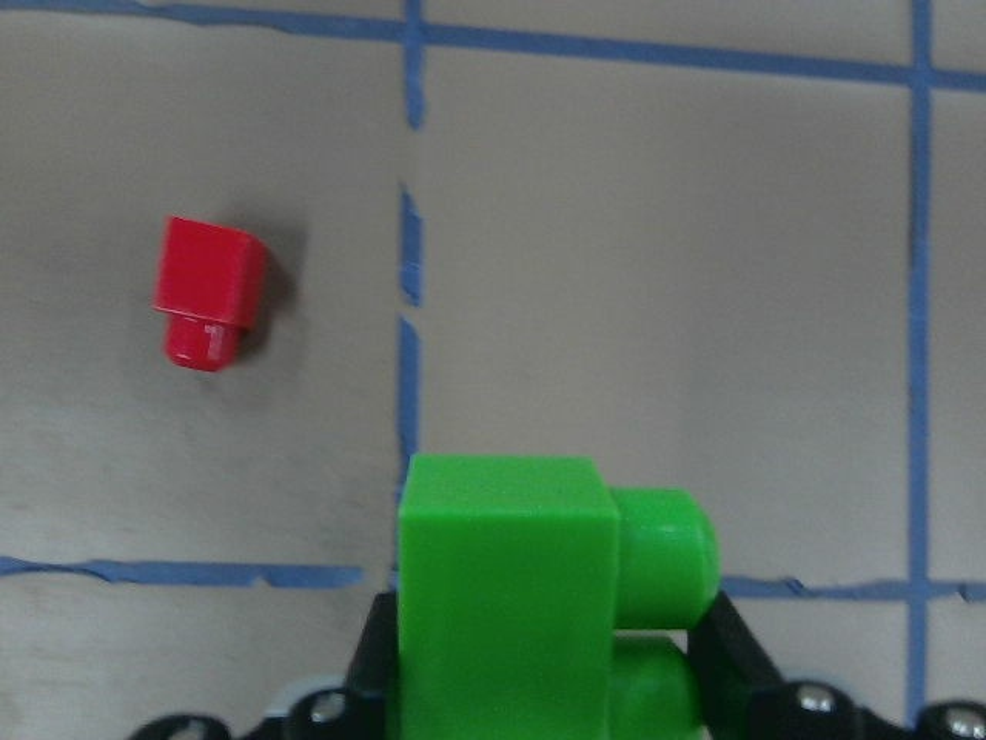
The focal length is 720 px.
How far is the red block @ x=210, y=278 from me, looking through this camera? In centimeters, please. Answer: 27.6 cm or so.
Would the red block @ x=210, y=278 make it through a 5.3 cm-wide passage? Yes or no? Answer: yes
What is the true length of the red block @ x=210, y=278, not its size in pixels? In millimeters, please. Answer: Looks like 56 mm.
